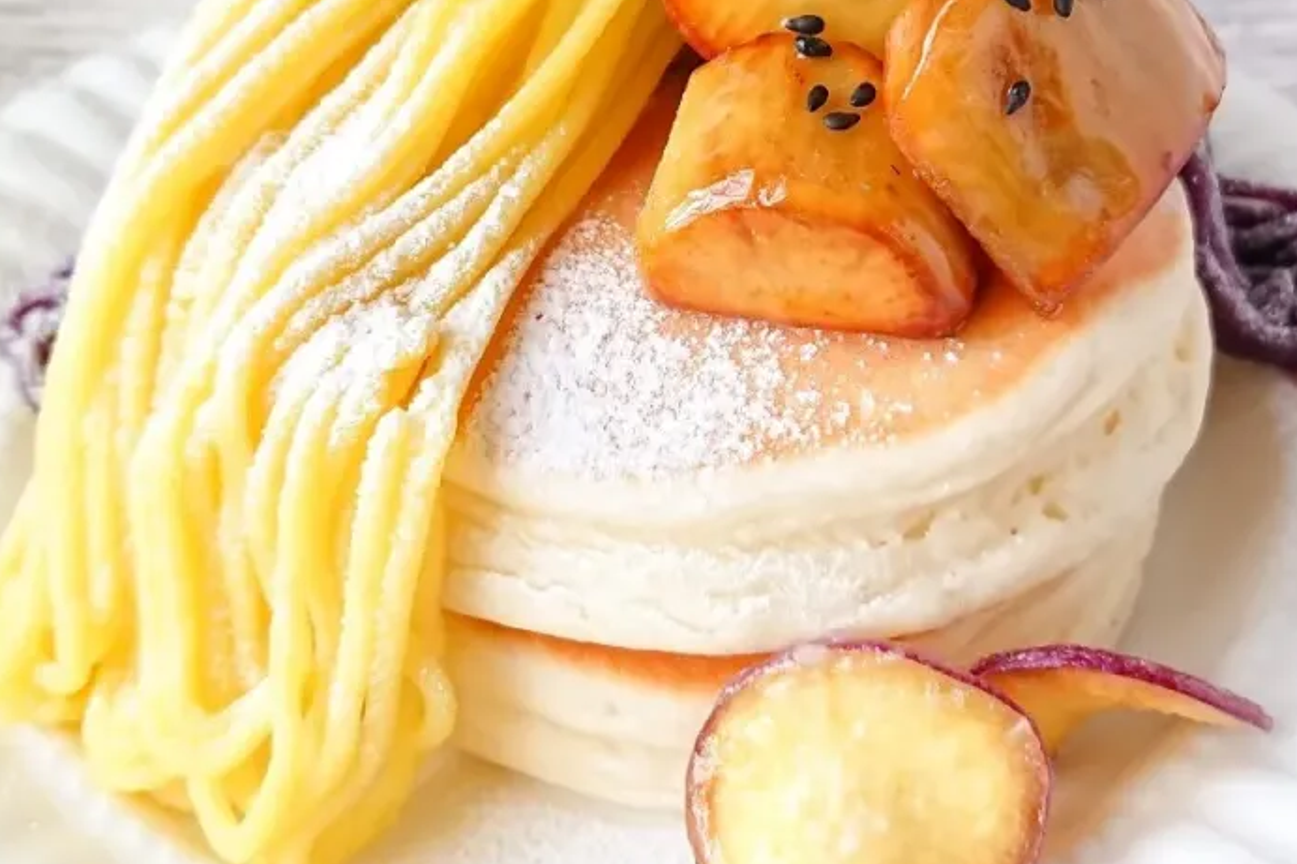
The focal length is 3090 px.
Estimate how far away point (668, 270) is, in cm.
35.1
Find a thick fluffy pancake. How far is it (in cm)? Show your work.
Location: (806, 448)
Opposite edges: (447, 493), (1200, 409)
Apparent span = sqrt((1200 - 447)^2 + (493 - 409)^2) = 758 px
Actual span: about 8.5 cm
Depth = focal length * actual span / apparent span = 3090 * 8.5 / 758 = 34.7 cm
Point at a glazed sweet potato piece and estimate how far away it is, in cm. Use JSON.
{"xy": [1050, 89], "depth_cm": 34.1}
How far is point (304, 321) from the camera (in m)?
0.35
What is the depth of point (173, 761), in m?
0.35
